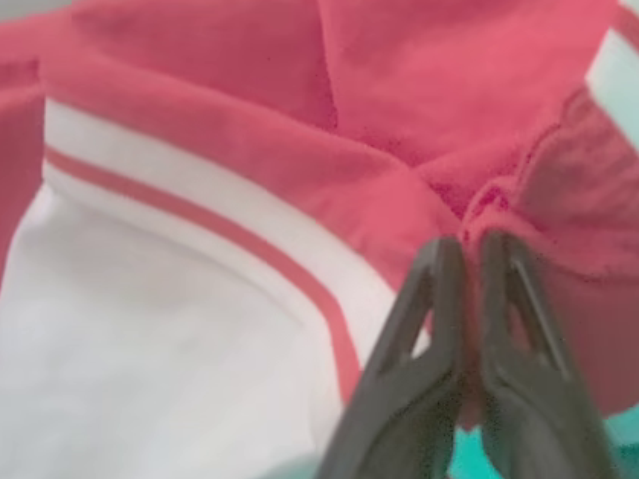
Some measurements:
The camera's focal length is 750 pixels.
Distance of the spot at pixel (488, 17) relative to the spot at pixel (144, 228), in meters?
0.091 m
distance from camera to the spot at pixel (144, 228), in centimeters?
15.4 cm
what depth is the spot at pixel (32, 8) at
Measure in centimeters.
34.8 cm
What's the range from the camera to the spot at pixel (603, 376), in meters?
0.107 m
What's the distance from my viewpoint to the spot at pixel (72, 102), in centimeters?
16.1 cm
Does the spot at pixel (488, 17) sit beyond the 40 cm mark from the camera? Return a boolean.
false
